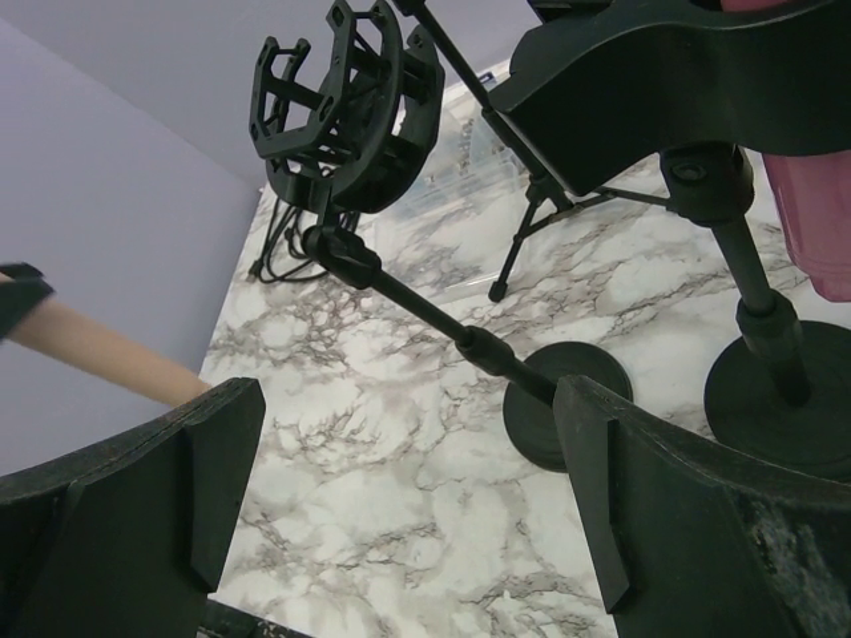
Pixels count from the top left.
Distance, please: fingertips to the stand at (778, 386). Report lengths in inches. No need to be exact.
~11 in.
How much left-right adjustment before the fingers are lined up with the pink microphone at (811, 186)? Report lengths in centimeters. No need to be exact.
11 cm to the right.
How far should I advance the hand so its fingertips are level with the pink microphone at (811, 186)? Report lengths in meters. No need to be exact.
~0.03 m.
